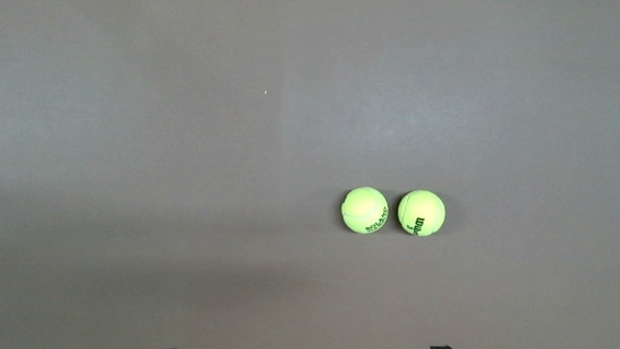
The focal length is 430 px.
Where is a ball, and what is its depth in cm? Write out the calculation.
Pixel: (365, 206)
Edges: (341, 210), (387, 210)
Apparent size = 387 - 341 = 46 px
Actual size ~ 6.5 cm
Depth = focal length * actual size / apparent size = 430 * 6.5 / 46 = 60.8 cm
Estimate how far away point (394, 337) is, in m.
0.676
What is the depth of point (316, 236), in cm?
65.8
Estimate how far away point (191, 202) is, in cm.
65.1
